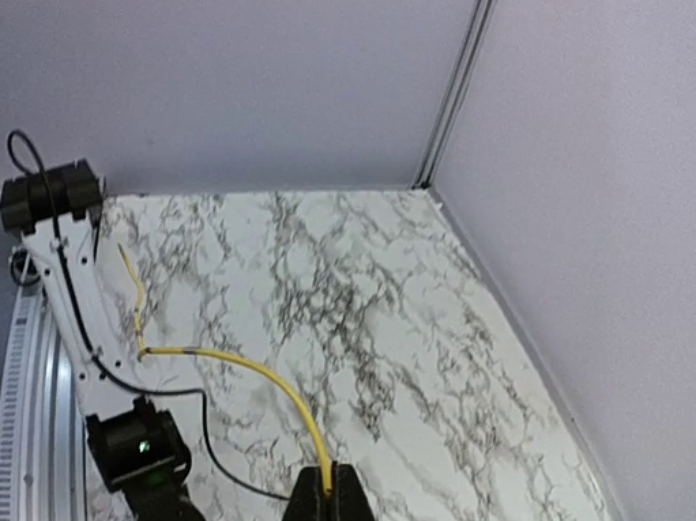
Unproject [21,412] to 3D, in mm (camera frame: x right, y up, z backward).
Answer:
(-433, -208, -498)

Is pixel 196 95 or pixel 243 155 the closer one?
pixel 196 95

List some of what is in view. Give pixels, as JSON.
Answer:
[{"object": "yellow cable", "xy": [240, 361]}]

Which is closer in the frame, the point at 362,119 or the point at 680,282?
the point at 680,282

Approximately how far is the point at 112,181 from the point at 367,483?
2.493 ft

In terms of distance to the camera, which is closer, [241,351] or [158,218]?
[241,351]

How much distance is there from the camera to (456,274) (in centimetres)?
88.7

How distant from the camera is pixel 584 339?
0.685 meters

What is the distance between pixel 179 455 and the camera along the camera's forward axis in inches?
15.04

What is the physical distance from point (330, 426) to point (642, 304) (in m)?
0.472

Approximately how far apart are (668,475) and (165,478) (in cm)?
64.4

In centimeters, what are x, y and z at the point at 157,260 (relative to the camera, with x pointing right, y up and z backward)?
(-32.1, -0.1, -74.7)

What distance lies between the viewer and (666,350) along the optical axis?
538 mm

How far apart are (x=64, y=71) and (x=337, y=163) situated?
1.992 feet

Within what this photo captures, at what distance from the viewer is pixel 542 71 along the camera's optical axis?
28.69 inches

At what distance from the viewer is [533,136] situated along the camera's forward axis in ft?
2.538

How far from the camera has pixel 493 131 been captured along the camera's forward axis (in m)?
0.878

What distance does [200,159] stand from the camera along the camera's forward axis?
3.019 ft
